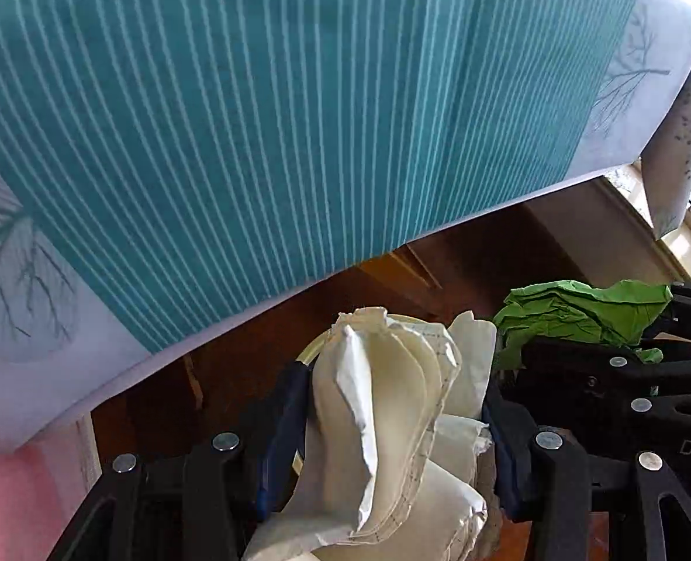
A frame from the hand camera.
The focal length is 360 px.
I'm trying to tell which is farther from the camera, point (469, 273) or point (472, 62).
A) point (472, 62)
B) point (469, 273)
=> B
Could you estimate how far point (614, 252) is from the camera?
A) 111.1 cm
B) 26.2 cm
C) 54.0 cm
=> C
I want to know how far point (500, 472) is from the camera.
A) 7.0 cm
B) 4.2 cm
=> A
Point (453, 303): more than 32 cm from the lens or not?
A) Yes
B) No
=> A
